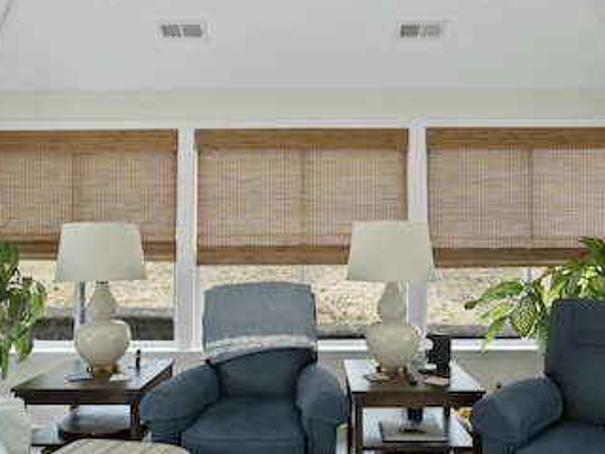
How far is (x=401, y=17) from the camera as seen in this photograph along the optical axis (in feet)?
11.4

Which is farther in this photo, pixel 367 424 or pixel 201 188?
pixel 201 188

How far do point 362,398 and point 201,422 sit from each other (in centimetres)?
71

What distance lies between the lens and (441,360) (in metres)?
2.90

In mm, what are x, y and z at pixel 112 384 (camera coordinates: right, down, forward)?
(-894, 746, 2795)

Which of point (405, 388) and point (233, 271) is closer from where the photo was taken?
point (405, 388)

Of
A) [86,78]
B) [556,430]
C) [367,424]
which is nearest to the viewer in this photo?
[556,430]

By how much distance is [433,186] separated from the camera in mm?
3893

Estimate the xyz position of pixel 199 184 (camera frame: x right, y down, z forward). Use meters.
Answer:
(-0.66, -0.27, 3.87)

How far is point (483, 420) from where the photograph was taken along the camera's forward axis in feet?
7.56

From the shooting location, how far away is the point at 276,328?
3.01m

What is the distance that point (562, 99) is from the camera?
154 inches

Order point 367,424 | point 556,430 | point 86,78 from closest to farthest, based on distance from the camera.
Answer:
point 556,430
point 367,424
point 86,78

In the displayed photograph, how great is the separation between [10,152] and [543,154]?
345 centimetres

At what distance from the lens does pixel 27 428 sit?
7.22 feet

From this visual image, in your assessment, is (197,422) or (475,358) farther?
(475,358)

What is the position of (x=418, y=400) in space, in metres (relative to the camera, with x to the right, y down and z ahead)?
(0.51, 0.76, 2.59)

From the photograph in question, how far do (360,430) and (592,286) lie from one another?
1.65m

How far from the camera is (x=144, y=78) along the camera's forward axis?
3815mm

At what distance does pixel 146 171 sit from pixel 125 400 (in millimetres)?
1660

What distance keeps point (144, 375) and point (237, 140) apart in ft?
5.25

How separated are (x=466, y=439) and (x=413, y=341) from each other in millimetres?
504

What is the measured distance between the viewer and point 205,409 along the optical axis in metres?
2.76
